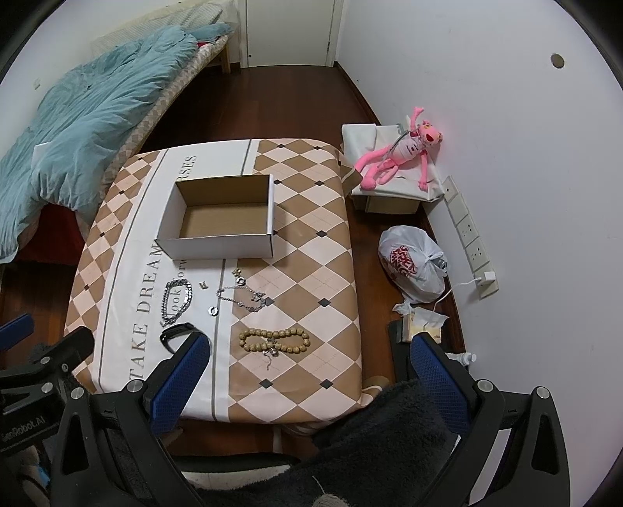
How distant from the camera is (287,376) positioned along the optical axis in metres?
0.308

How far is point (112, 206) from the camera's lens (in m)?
0.408

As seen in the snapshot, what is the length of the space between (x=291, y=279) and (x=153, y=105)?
880 mm

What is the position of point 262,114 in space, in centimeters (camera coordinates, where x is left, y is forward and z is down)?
(30.0, 130.9, -96.8)

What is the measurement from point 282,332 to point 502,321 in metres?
0.640

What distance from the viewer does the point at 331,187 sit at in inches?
18.01

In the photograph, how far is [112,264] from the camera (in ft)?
1.150

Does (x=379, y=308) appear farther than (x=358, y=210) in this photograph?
No

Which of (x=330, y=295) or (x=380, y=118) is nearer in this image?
(x=330, y=295)

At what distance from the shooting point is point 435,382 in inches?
3.17

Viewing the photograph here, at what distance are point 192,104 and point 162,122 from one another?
279 mm

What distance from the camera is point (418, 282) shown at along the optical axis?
73.1 centimetres

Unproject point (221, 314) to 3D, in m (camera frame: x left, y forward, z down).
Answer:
(0.131, 0.338, 0.073)

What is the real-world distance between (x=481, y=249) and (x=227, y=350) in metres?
0.742

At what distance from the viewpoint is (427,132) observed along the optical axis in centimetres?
69.3

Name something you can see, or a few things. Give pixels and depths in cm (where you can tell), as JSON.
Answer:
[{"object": "white plastic bag", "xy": [412, 261], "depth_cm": 70.3}, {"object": "black band", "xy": [175, 333]}, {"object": "thin silver necklace", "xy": [243, 298]}, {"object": "silver chain", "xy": [177, 296]}, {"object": "cloth-covered table", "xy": [311, 273], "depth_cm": 37.7}, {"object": "pink plush toy", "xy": [393, 160], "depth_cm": 85.1}]

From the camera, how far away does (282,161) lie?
48.3 centimetres

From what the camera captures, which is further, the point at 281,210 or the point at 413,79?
the point at 413,79
